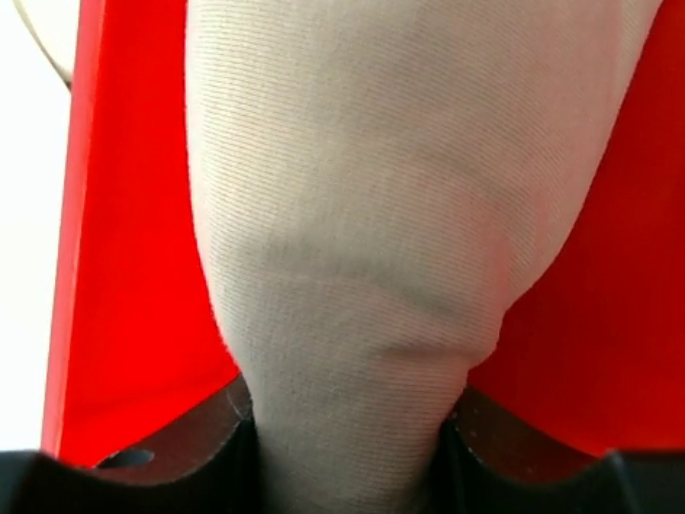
From the viewpoint of this photo, the spot at <225, 294> is 9 centimeters away.
From the viewpoint of this photo, the tan cloth at <375, 209> is 8 centimeters away.
From the viewpoint of this photo, the spot at <453, 169> is 9 centimeters away.
From the viewpoint of this photo, the spot at <502, 462> is 7 centimeters away.
